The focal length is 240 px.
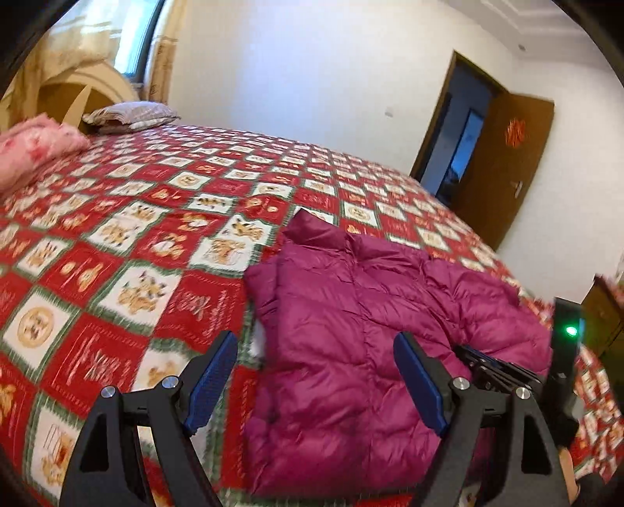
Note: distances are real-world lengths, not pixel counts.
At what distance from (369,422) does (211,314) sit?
15.1 centimetres

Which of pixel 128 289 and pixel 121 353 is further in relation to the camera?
pixel 128 289

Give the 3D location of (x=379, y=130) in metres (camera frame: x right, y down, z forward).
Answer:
(0.571, -1.207, 1.816)

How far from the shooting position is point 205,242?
272 millimetres

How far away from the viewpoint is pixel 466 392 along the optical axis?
0.062 metres

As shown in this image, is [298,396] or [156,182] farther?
[156,182]

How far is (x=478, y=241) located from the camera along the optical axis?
646 mm

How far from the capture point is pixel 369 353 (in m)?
0.154

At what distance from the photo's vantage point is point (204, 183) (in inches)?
16.61

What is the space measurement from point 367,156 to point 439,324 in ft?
6.817

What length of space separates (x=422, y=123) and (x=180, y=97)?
2174 millimetres

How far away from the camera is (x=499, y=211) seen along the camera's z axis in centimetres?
171.1

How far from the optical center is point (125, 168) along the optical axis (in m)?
0.396

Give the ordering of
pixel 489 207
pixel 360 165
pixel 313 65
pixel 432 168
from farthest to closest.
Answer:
pixel 432 168 → pixel 489 207 → pixel 313 65 → pixel 360 165

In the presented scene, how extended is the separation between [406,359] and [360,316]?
3.40 inches

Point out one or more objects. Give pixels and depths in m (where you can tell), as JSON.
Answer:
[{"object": "jacket", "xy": [351, 312], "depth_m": 0.179}, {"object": "red patchwork bedspread", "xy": [117, 254], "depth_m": 0.208}, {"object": "brown door", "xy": [503, 164], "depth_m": 1.602}, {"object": "pink blanket", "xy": [31, 152]}, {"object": "striped pillow", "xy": [129, 113]}]

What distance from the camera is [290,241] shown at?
0.259m

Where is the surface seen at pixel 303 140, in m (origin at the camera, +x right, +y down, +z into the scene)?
(-0.093, -1.082, 1.846)
